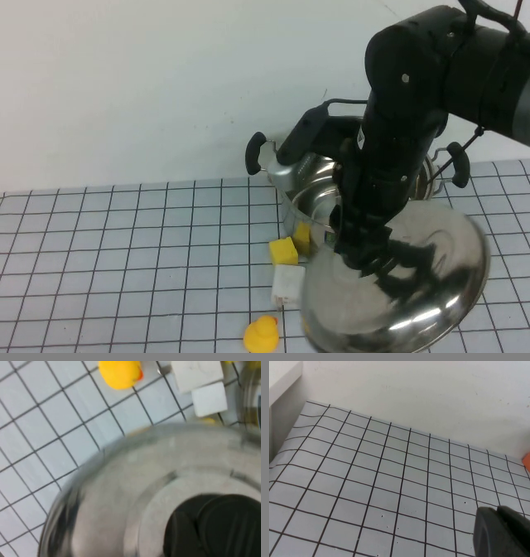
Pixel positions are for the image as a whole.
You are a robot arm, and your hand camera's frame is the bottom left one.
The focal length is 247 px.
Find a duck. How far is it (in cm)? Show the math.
Location: (119, 373)
Edge pixels: (101, 375), (143, 375)
Span in pixels = 143 - 101 = 42 px
True span ≈ 5.1 cm
Depth = focal length × true span / span in pixels = 247 × 5.1 / 42 = 30.0 cm
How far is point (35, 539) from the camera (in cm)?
39.3
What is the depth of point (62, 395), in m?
0.330
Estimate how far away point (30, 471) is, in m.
0.363
